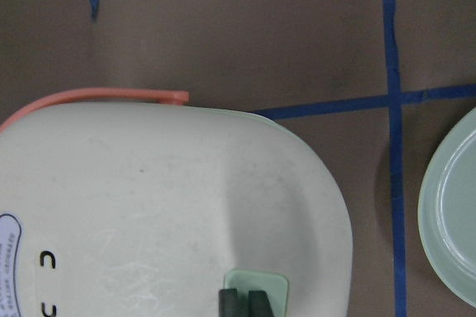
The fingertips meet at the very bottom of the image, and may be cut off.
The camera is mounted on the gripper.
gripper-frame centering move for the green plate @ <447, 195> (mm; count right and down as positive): (+177, -28)
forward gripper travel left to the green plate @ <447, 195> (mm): 151
